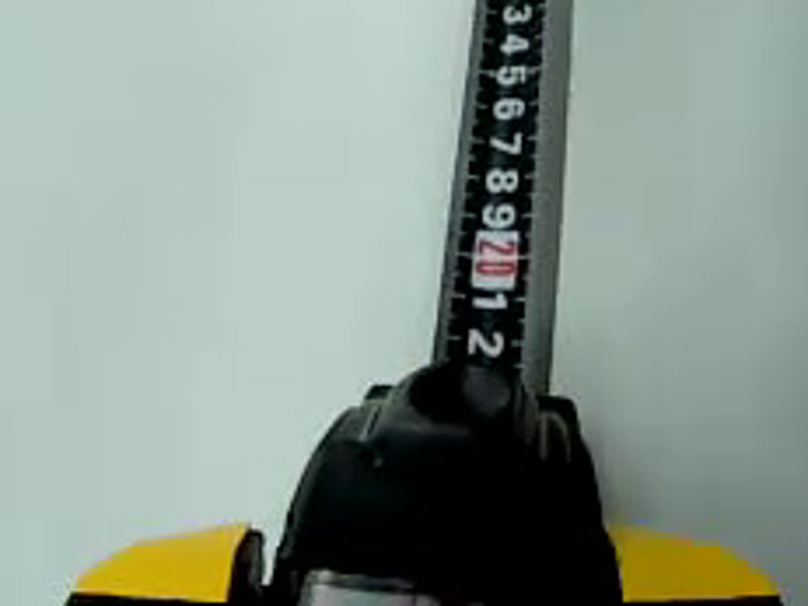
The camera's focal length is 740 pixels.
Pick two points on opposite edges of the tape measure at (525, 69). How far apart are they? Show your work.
True size ~ 2.6 cm
Edge pixels: (470, 63), (564, 74)
Apparent size = sqrt((564 - 470)**2 + (74 - 63)**2) = 95 px
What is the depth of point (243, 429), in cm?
17.4
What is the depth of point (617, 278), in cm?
18.3
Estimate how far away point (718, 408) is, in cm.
16.8
